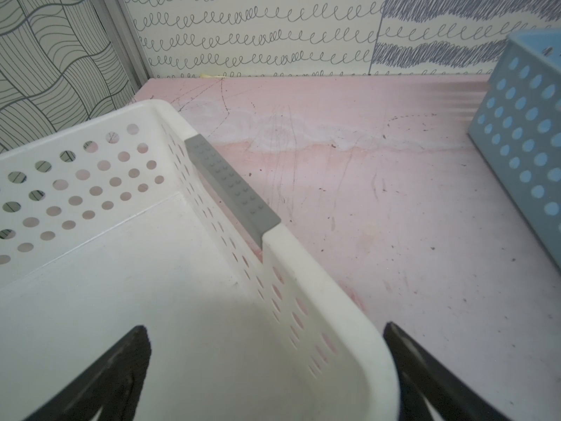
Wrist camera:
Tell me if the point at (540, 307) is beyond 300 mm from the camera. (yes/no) No
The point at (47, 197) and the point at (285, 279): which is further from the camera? The point at (47, 197)
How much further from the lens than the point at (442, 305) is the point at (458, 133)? 101 mm
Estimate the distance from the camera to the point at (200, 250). 181 mm
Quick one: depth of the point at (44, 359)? 140 mm
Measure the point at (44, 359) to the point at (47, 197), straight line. 96 mm
